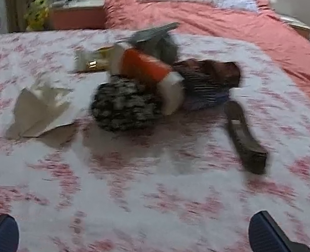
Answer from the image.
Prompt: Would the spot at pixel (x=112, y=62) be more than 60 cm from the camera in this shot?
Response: No

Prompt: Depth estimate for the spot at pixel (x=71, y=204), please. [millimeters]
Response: The depth is 221 mm.

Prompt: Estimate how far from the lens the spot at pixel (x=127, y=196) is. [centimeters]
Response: I'd estimate 23.5 cm.

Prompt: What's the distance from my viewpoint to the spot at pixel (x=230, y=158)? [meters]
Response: The depth is 0.290 m.

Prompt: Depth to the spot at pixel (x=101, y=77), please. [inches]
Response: Estimated at 16.1 in.

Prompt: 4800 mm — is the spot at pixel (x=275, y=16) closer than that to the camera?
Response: Yes

